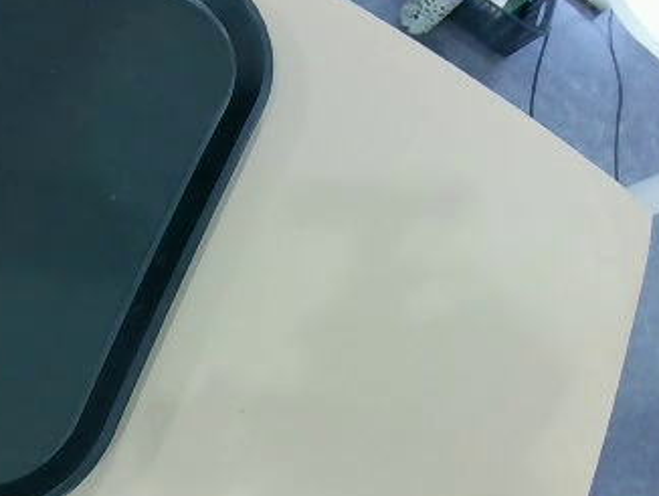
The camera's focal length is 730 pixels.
From where the picture was taken, pixel (x=352, y=13) is about 36.6 centimeters away.
From where the picture was taken, pixel (x=294, y=231) is about 32.4 centimeters away.
Comparing pixel (x=75, y=260) with pixel (x=474, y=150), the object at greater depth is pixel (x=474, y=150).
From where the picture was taken, pixel (x=140, y=185) is about 29.8 centimeters away.
The camera sees pixel (x=128, y=13) at a depth of 31.5 centimeters.
Looking through the camera, pixel (x=472, y=213) is about 36.4 centimeters away.
The segment joining pixel (x=352, y=13) and pixel (x=75, y=260) has a length of 19.0 centimeters.
The estimated distance from pixel (x=472, y=213) to pixel (x=140, y=185) is 16.4 centimeters.
